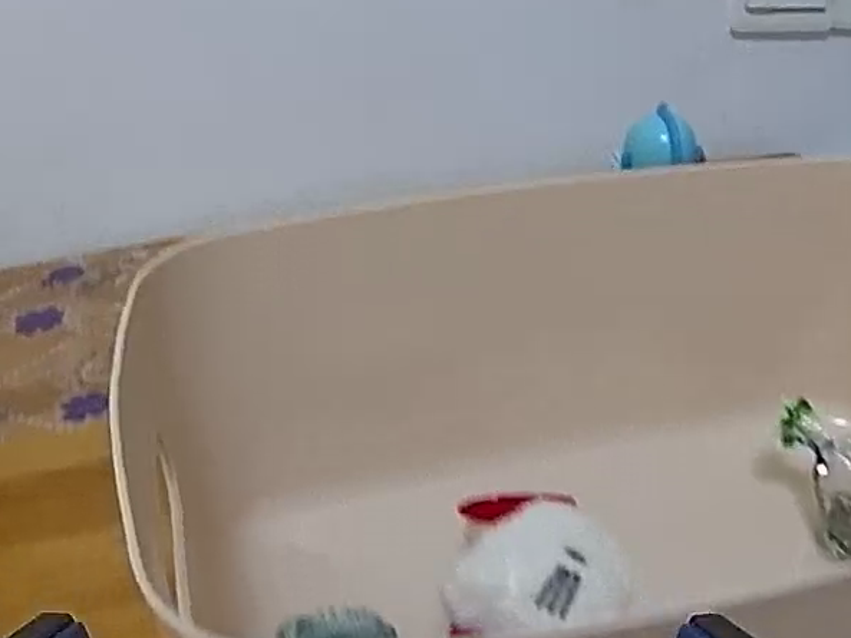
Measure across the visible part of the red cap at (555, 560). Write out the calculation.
True size: about 4.8 cm
Edges: (451, 575), (619, 551)
Size in pixels = sqrt((619 - 451)^2 + (575 - 551)^2) = 170 px
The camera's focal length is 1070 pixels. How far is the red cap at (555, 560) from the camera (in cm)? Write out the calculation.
Depth = focal length * true size / size in pixels = 1070 * 4.8 / 170 = 30.2 cm
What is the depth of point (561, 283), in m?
0.376
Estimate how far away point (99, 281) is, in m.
0.595
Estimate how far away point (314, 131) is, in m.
0.639
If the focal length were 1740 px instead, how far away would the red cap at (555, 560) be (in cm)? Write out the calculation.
Depth = focal length * true size / size in pixels = 1740 * 4.8 / 170 = 49.1 cm
